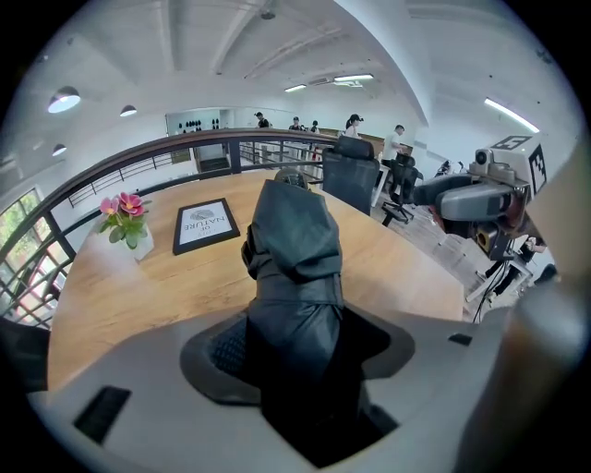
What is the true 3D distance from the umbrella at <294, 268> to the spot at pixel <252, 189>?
Approximately 51.7 centimetres
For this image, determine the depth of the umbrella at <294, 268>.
Approximately 8.5 centimetres
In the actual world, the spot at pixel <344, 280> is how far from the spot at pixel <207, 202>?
Approximately 45.1 centimetres
